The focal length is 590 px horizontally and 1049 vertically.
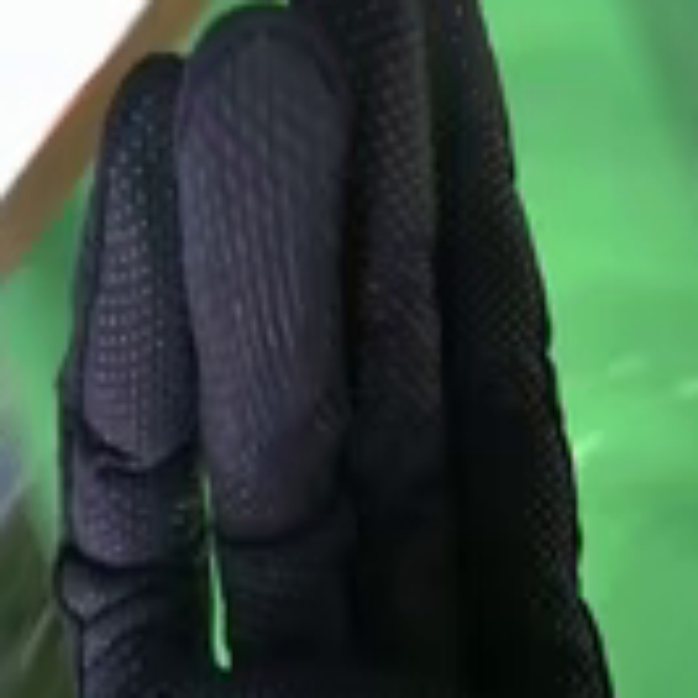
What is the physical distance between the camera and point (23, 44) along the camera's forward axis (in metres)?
0.310

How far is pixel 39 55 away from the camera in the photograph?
0.320 metres

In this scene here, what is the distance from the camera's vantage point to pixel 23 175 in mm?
372

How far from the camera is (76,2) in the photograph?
1.023 ft

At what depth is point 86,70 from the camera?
34.7 centimetres
